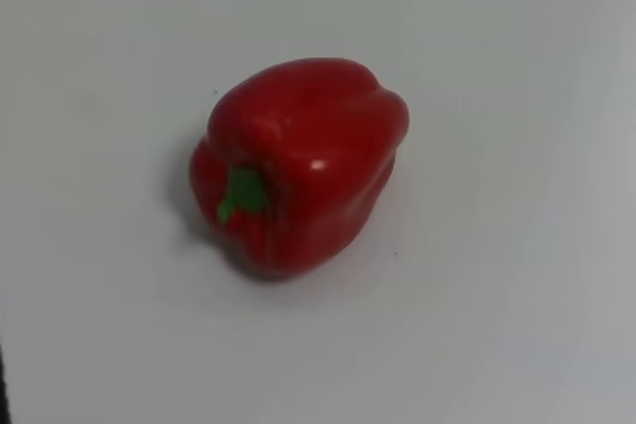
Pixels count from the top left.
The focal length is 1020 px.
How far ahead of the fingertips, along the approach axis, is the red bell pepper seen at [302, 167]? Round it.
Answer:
9 inches or so.
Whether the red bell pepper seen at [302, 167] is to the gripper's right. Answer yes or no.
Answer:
No
